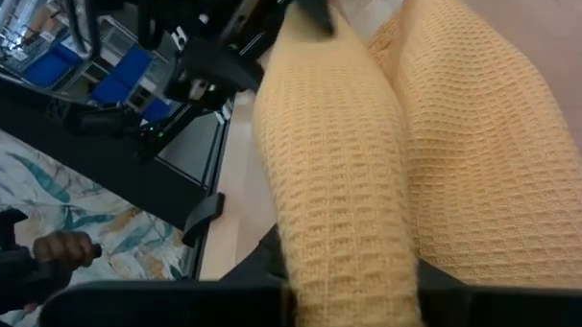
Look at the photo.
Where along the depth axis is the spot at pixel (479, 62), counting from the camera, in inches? 4.3 in from the camera.
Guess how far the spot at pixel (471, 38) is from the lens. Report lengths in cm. Maybe 11.5 cm.
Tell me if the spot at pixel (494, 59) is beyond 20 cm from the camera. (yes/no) no
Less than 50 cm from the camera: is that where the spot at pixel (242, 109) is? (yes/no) yes
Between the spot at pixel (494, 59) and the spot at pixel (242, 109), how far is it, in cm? Close to 17.9 cm.
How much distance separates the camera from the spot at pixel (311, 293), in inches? Looks like 2.4 in.
